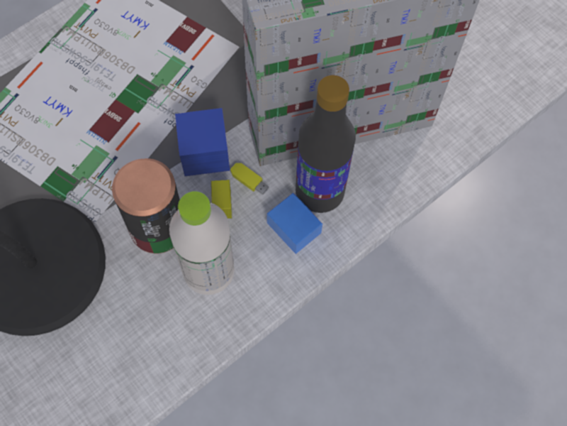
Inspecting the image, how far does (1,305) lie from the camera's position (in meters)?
0.893

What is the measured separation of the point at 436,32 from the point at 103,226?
0.439m

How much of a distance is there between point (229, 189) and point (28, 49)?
342 mm

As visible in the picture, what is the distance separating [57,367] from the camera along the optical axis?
34.90 inches

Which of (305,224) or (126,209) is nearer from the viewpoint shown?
(126,209)

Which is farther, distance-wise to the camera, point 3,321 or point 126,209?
point 3,321

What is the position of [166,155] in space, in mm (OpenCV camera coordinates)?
(-144, -71, 988)

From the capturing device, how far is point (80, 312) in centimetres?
90.0

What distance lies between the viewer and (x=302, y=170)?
88.5 cm

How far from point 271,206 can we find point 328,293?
2.095ft

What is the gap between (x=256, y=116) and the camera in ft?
2.922

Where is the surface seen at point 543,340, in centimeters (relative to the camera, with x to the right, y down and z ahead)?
(49.7, 24.3, 154.2)

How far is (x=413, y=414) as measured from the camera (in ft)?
4.872

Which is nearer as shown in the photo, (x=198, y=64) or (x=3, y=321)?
(x=3, y=321)

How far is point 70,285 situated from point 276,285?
231 mm

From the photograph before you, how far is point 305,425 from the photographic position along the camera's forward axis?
1475mm

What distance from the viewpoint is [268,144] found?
937mm

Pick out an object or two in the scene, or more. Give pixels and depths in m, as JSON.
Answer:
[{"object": "can", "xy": [147, 203], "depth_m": 0.831}, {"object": "bottle", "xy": [203, 244], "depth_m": 0.791}]
